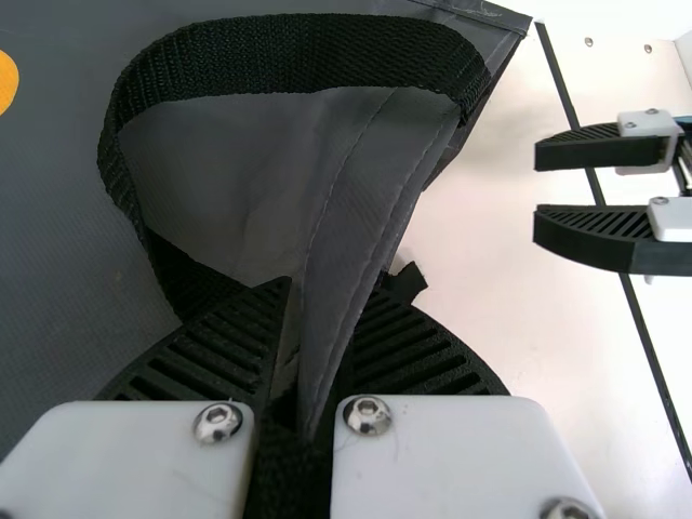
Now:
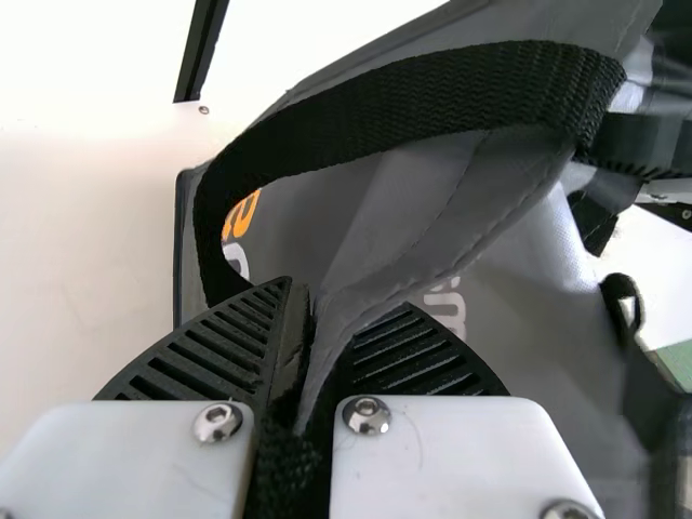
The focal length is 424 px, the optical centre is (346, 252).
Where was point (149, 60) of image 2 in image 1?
out of view
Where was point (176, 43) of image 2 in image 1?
out of view
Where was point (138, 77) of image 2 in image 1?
out of view
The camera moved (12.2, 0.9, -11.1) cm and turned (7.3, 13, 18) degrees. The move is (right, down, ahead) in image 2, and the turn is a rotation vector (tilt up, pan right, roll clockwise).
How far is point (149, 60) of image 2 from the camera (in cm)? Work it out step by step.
Same point in image 1: out of view, so can't triangulate
Depth ≈ 49.1 cm
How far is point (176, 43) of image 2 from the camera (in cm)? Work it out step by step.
Same point in image 1: out of view, so can't triangulate
Depth ≈ 49.3 cm
